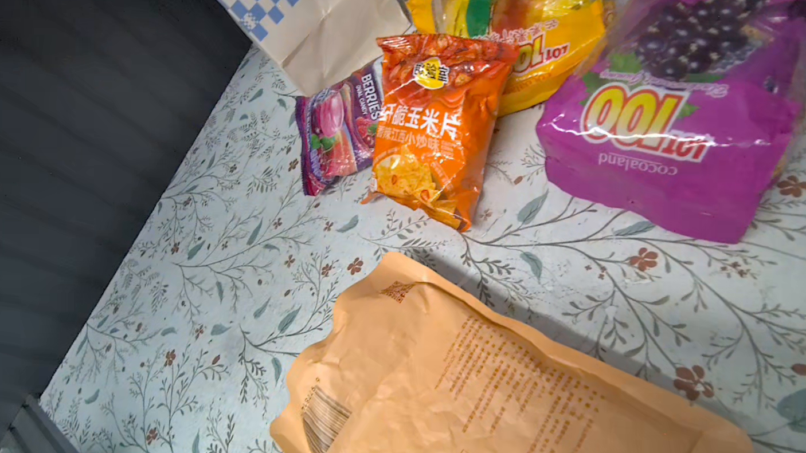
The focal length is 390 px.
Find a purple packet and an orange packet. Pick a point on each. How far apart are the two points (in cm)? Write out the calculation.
Purple packet: at (668, 132), depth ≈ 20.5 cm
Orange packet: at (446, 75), depth ≈ 30.1 cm
Offset in the image plane ≈ 14.3 cm
Depth offset = 30.1 - 20.5 = 9.6 cm
Distance = sqrt(offset in the image plane^2 + depth offset^2) = sqrt(14.3^2 + 9.6^2) = 17.2 cm
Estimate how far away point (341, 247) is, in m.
0.382
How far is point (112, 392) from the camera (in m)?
0.458
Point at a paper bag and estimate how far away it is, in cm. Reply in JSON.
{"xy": [488, 452], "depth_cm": 22.1}
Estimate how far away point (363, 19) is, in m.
0.450
